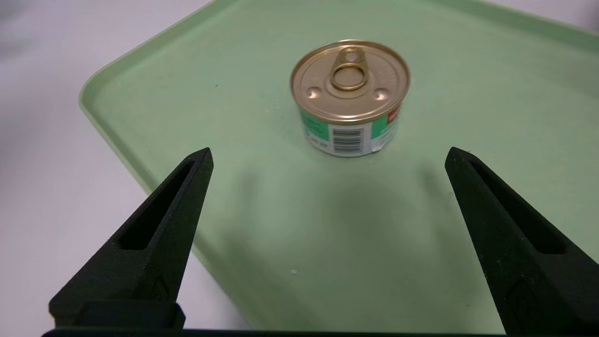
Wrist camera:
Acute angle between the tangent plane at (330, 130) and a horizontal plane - 88 degrees
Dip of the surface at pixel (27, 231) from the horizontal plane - 0 degrees
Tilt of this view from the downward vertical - 34 degrees
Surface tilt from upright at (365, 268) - 90 degrees
